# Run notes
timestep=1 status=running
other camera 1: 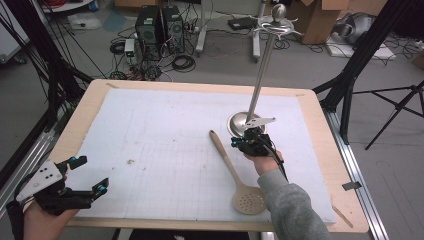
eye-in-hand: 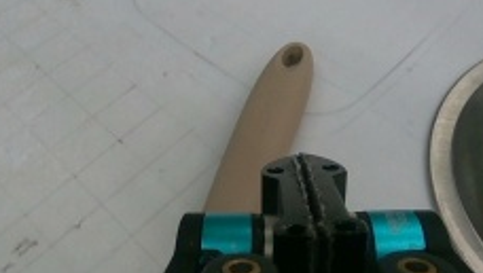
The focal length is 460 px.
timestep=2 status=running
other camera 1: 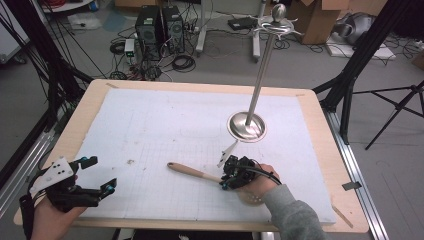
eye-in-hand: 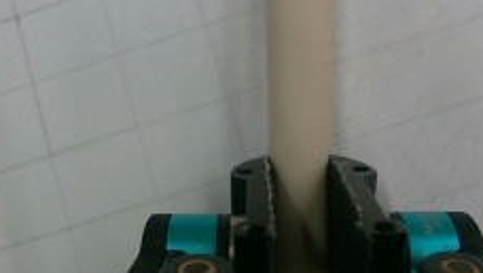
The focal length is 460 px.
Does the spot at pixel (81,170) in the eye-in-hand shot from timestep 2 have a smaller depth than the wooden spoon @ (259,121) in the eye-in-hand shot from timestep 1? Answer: yes
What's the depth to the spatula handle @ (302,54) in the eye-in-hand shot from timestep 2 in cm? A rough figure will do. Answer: 10 centimetres
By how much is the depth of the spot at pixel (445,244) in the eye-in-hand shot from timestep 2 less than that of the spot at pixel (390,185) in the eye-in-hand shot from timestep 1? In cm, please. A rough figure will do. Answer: 10 centimetres
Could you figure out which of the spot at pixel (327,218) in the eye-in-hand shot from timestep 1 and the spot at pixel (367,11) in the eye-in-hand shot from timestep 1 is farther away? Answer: the spot at pixel (367,11) in the eye-in-hand shot from timestep 1
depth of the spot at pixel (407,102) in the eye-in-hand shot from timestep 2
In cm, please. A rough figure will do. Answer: 11 centimetres
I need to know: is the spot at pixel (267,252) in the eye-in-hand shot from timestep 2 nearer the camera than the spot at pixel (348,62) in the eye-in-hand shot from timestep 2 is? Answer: yes
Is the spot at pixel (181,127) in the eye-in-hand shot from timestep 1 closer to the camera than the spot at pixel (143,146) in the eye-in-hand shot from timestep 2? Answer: no
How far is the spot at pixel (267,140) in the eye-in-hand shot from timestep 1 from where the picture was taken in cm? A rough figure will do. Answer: 18 centimetres
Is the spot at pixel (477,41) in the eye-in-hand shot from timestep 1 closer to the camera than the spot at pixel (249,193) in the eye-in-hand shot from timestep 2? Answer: no
